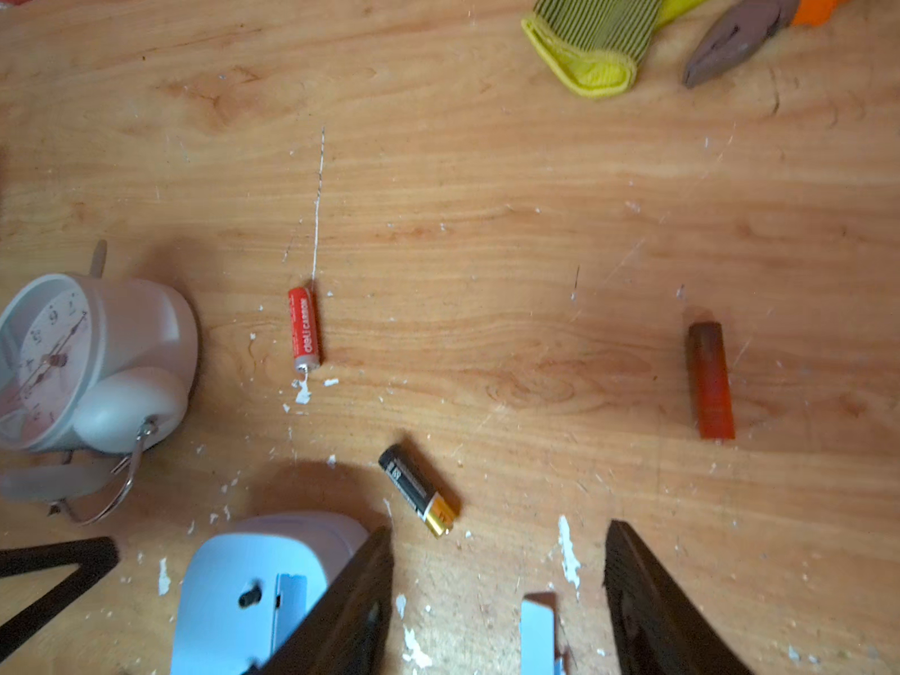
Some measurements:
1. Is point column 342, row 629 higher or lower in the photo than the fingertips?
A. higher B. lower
B.
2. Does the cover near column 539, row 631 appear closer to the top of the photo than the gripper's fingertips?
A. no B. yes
A.
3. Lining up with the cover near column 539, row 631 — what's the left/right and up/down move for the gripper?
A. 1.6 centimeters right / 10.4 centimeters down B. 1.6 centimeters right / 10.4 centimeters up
A.
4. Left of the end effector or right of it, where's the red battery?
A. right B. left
B.
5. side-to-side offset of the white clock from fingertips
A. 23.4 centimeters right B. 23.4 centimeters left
B.
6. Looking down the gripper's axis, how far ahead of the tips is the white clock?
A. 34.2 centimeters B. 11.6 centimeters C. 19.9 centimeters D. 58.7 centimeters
B.
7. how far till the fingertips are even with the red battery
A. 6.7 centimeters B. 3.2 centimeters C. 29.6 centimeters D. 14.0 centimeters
D.
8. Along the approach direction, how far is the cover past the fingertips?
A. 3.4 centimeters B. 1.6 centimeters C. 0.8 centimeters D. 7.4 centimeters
A.
